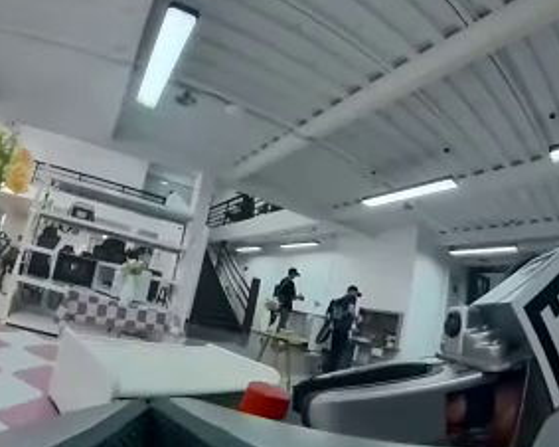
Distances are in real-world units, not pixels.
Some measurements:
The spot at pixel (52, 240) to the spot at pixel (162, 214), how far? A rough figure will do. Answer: About 1.9m.
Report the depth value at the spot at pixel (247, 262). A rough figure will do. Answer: About 6.2m.
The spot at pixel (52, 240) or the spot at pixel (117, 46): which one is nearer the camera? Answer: The spot at pixel (117, 46).
